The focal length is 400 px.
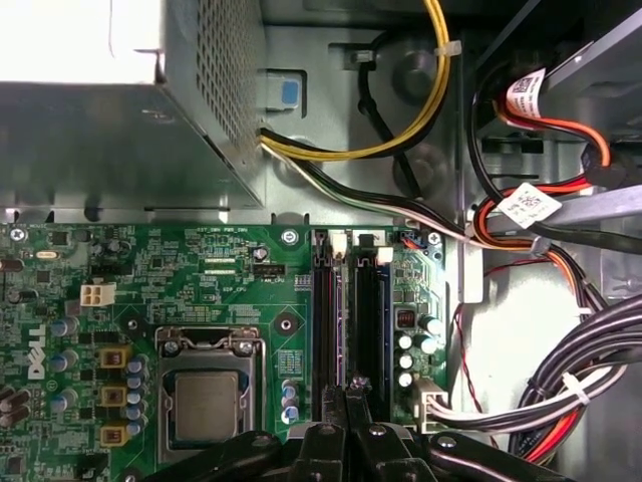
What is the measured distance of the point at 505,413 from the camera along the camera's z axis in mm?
155

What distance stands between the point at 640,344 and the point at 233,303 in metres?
0.167

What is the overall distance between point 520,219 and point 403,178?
0.264 ft

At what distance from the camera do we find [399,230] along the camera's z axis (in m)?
0.200

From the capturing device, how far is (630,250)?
0.138 m

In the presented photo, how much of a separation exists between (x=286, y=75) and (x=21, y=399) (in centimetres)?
20.9

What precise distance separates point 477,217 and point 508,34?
3.23 inches

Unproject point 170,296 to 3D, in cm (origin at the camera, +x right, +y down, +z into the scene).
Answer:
(-7.4, 2.5, 19.5)

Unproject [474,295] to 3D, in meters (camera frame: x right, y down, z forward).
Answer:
(0.081, 0.026, 0.206)

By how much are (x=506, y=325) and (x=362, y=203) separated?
0.106m

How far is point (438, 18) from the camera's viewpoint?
136 millimetres

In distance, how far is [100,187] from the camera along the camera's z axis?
5.65 inches

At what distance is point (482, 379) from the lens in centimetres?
21.3

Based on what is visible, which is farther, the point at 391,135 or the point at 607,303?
the point at 391,135

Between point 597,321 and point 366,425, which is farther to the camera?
point 597,321

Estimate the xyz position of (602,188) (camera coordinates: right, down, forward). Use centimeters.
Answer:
(9.5, -2.0, 13.2)

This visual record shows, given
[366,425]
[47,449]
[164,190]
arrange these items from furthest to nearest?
[47,449] → [164,190] → [366,425]

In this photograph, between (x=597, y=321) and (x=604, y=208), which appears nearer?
(x=604, y=208)

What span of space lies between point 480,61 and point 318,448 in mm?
201

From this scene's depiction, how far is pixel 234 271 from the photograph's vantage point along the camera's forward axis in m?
0.197

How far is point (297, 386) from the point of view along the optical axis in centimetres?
19.6

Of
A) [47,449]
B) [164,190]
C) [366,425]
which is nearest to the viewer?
[366,425]

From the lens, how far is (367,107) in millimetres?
212
